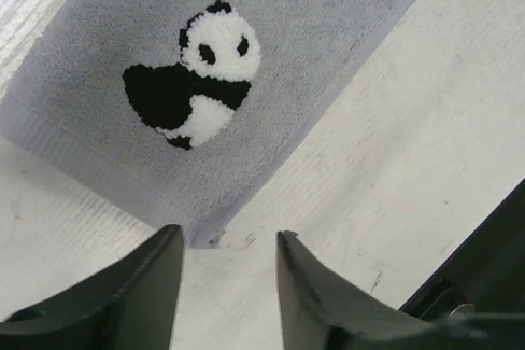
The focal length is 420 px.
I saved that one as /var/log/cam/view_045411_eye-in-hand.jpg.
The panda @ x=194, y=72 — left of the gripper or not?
Yes

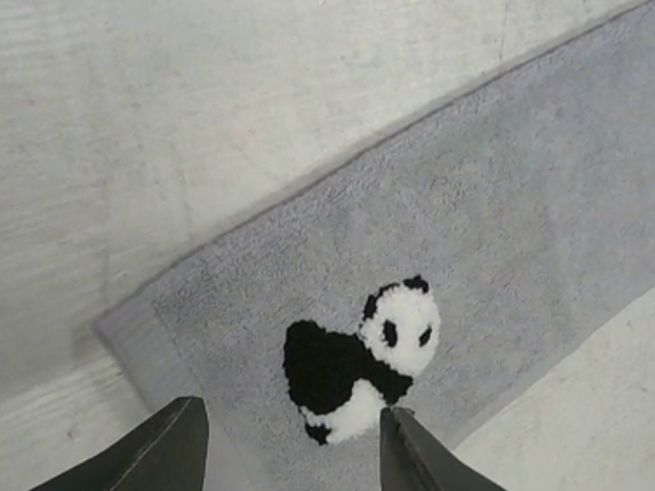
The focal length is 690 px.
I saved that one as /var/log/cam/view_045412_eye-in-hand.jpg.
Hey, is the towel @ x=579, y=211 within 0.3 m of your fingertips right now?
Yes

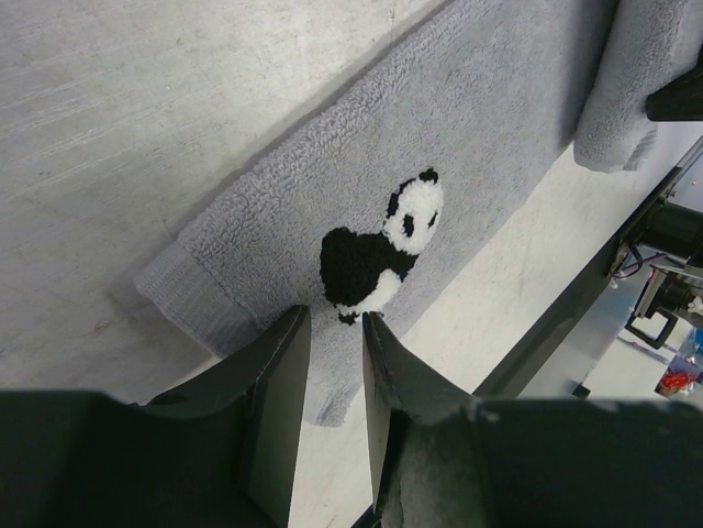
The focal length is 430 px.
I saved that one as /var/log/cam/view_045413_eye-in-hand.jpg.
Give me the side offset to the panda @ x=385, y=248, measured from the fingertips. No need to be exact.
0.02 m to the right

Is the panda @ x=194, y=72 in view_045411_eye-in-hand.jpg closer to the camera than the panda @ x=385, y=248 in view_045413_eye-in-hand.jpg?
No

